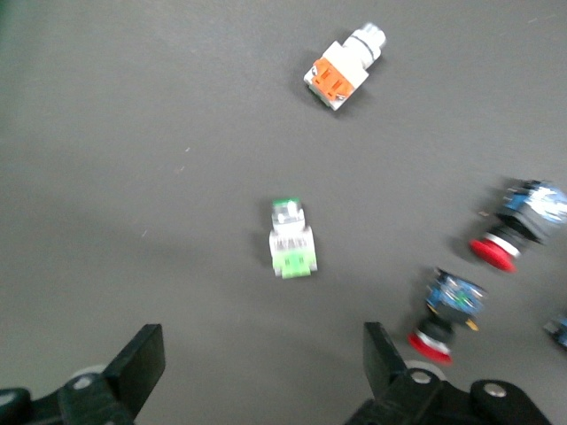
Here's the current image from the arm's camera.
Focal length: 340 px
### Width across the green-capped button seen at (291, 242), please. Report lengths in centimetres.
approx. 3.6 centimetres

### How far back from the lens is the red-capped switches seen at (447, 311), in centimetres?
approx. 29.2 centimetres

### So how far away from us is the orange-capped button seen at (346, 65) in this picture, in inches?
approx. 10.3 inches

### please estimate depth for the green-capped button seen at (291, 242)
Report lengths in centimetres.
approx. 28.3 centimetres

